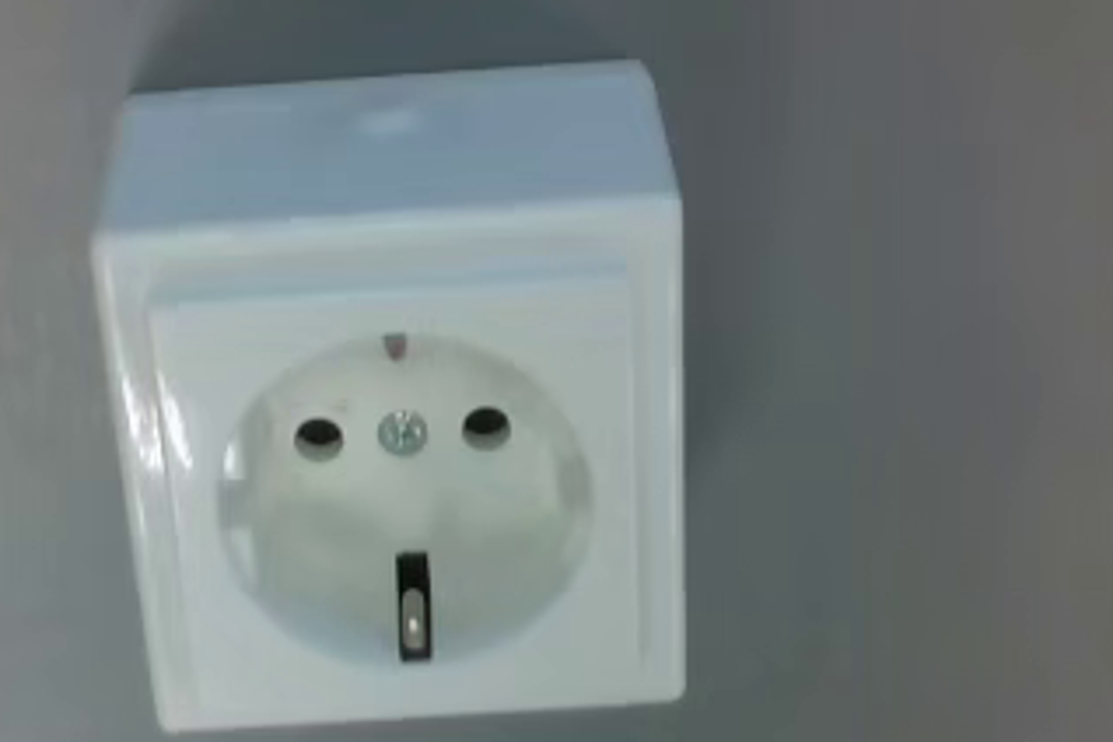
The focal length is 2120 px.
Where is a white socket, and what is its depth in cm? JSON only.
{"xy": [390, 299], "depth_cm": 21.5}
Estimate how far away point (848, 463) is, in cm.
27.5
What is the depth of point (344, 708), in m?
0.239
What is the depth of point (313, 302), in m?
0.216
